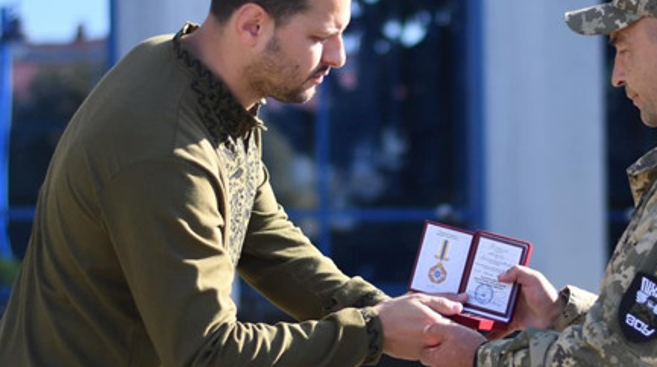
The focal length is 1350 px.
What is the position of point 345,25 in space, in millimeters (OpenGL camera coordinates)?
(40, 382, -3260)

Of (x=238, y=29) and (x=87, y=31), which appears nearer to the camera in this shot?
(x=238, y=29)

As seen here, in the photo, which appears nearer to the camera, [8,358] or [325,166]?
[8,358]

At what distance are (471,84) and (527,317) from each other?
1048 cm

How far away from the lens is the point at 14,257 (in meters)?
13.3

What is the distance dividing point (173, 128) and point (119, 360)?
52 cm

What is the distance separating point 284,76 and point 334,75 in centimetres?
1072

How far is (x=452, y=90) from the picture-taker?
46.3 ft

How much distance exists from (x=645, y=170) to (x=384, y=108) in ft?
35.6

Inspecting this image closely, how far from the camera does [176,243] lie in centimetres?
287

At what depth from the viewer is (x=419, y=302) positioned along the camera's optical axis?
338cm

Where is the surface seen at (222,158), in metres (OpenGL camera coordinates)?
(-0.24, 0.06, -3.13)

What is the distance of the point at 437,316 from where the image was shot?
335cm

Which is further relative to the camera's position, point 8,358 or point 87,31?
point 87,31

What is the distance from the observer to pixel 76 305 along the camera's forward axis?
9.81ft

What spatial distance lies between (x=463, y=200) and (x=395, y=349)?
35.5 feet

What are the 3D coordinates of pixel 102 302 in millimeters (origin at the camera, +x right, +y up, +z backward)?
(-493, -261, -3001)

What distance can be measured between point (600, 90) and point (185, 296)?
36.2 feet

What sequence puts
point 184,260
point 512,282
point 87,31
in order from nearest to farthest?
point 184,260
point 512,282
point 87,31

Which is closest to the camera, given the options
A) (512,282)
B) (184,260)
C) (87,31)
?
(184,260)

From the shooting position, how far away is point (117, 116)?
117 inches

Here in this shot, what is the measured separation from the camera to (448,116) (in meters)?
14.1

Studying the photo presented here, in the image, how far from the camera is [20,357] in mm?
3042
